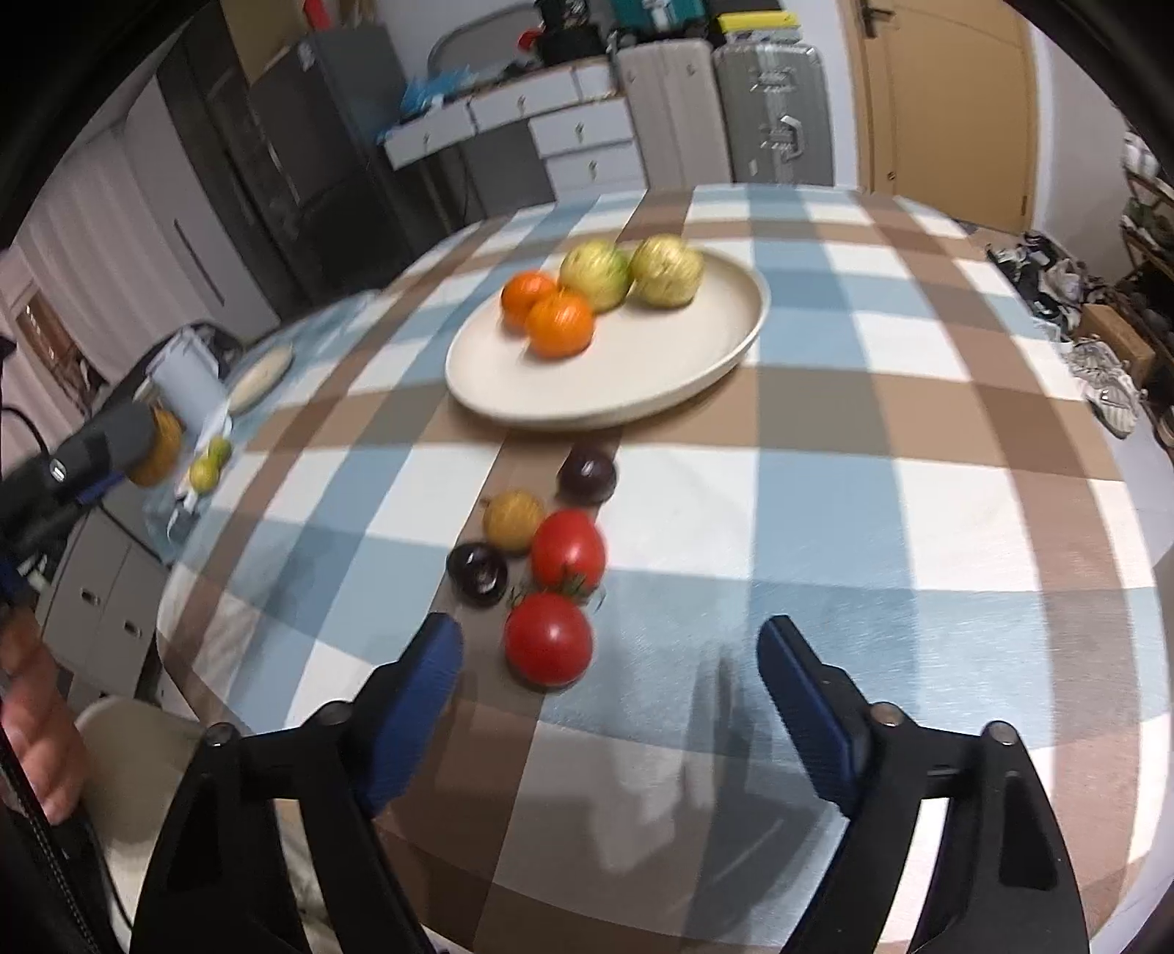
How wide must the gripper open to fit around the tomato at (548, 643)?
Answer:
3.1 cm
Give me the depth of the tomato at (548, 643).
Answer:
14.5 cm
